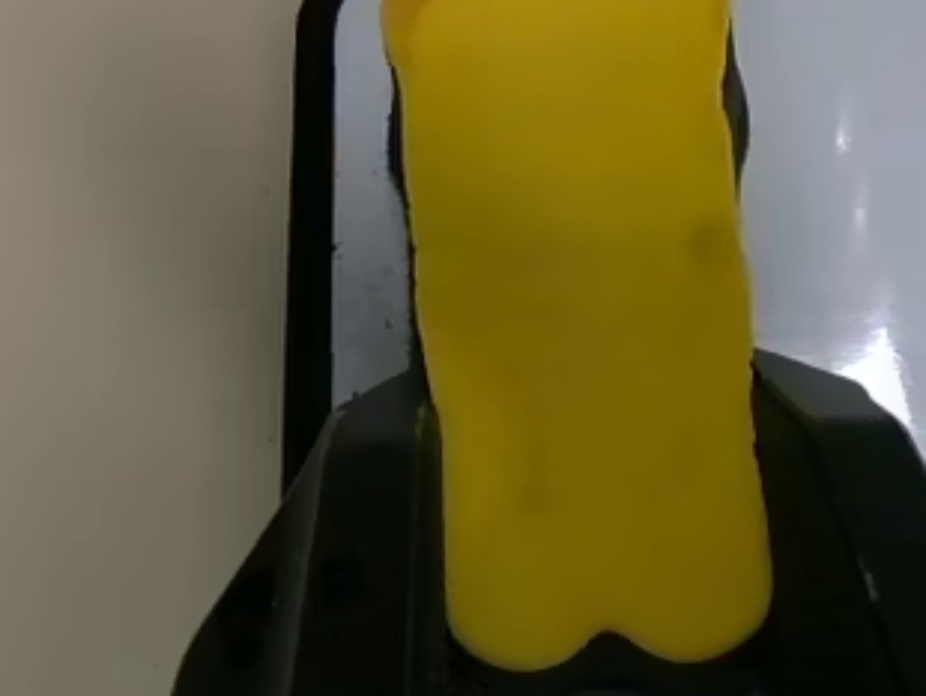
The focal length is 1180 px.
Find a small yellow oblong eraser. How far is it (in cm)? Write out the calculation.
Pixel: (580, 321)
Opposite edges: (417, 336), (748, 311)
Size in the image = sqrt((748 - 417)^2 + (336 - 311)^2) = 332 px
Actual size ≈ 2.6 cm
Depth = focal length * actual size / size in the image = 1180 * 2.6 / 332 = 9.2 cm
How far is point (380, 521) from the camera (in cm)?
7.7
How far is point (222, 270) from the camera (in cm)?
11.3
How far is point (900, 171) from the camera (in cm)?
11.2
